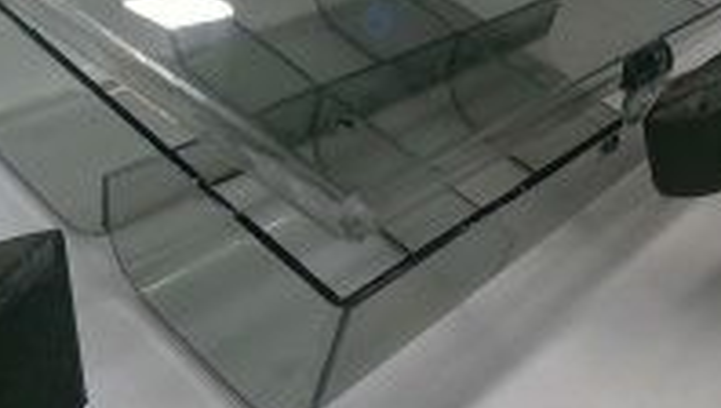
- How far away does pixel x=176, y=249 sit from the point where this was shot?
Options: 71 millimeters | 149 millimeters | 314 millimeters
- 149 millimeters
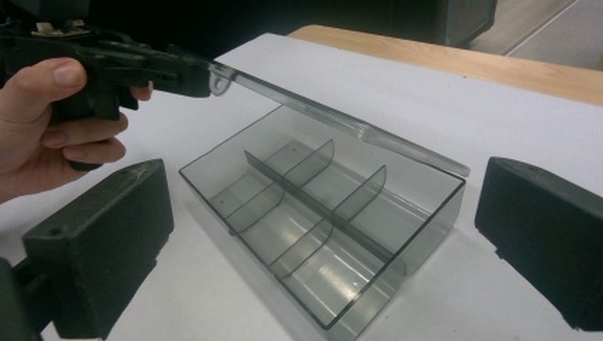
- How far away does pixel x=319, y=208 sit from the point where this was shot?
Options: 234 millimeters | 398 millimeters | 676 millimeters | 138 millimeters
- 234 millimeters
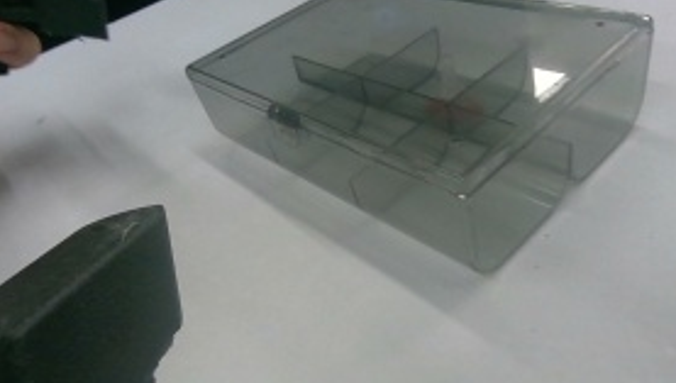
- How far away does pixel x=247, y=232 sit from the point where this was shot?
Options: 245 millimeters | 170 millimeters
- 245 millimeters
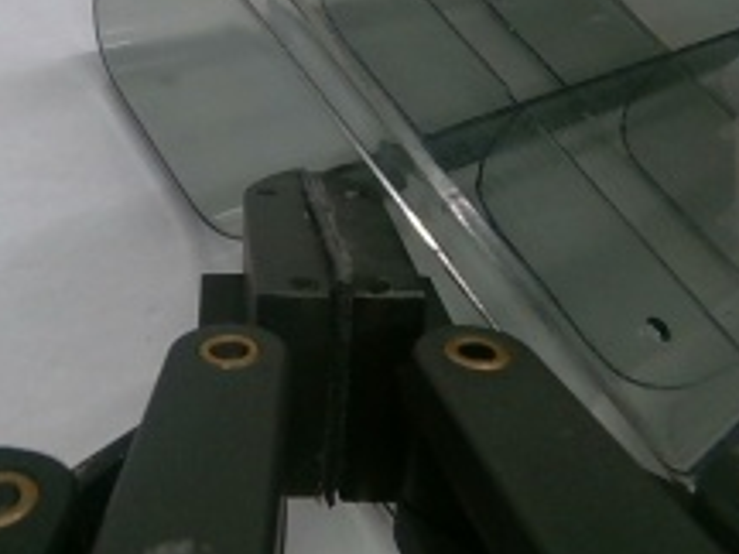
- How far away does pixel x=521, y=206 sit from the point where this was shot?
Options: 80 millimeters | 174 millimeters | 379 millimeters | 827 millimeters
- 174 millimeters
